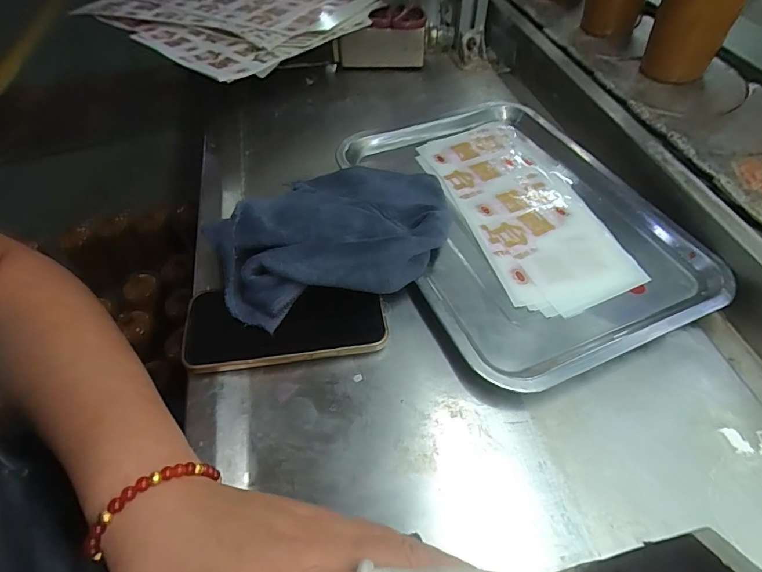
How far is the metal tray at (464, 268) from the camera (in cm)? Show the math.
Edge pixels: (337, 151), (733, 296)
Actual span ~ 42.2 cm
Apparent span = sqrt((733 - 337)**2 + (296 - 151)**2) = 422 px
Focal length ~ 430 px
Depth = focal length * actual span / apparent span = 430 * 42.2 / 422 = 43.0 cm
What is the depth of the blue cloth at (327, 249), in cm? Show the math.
Edge pixels: (223, 279), (448, 205)
Actual span ~ 21.4 cm
Apparent span = sqrt((448 - 223)**2 + (279 - 205)**2) = 237 px
Depth = focal length * actual span / apparent span = 430 * 21.4 / 237 = 38.8 cm
